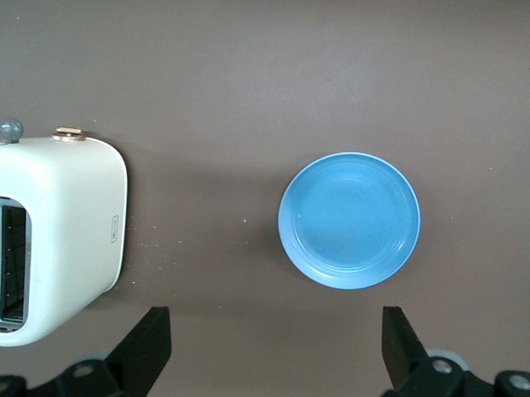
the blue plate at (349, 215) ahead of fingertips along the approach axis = 35.9 cm.
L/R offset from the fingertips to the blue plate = 8.1 cm right.
